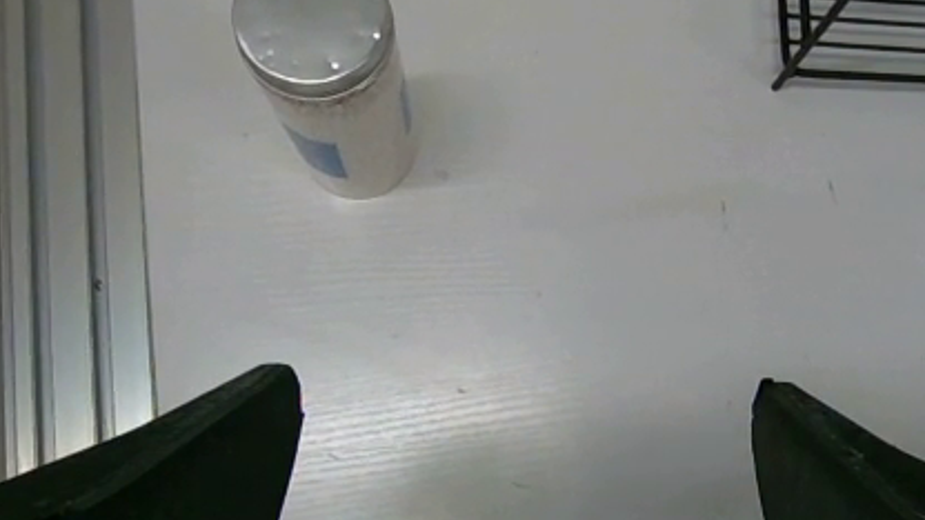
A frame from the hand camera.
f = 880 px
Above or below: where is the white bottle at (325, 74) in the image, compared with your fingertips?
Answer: above
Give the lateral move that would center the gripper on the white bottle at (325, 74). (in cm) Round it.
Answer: 8 centimeters left
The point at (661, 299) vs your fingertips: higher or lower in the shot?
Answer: higher
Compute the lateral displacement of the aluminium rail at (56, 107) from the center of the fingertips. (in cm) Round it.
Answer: 27 centimeters left
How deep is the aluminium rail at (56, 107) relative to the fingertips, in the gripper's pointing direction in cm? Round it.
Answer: 29 centimeters
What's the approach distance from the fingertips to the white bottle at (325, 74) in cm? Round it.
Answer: 18 centimeters
